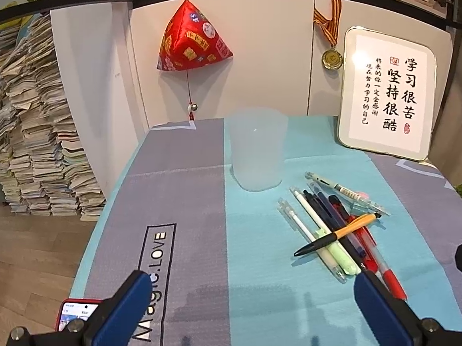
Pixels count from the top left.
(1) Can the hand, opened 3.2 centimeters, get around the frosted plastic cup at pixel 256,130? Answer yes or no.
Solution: No.
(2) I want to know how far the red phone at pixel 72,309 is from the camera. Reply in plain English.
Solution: The distance from the camera to the red phone at pixel 72,309 is 18.4 centimeters.
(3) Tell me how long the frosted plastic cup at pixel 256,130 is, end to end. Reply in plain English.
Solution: The span of the frosted plastic cup at pixel 256,130 along its longest direction is 11.1 centimeters.
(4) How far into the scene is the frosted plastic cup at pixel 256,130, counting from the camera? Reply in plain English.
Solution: The z-distance from the camera to the frosted plastic cup at pixel 256,130 is 27.2 centimeters.
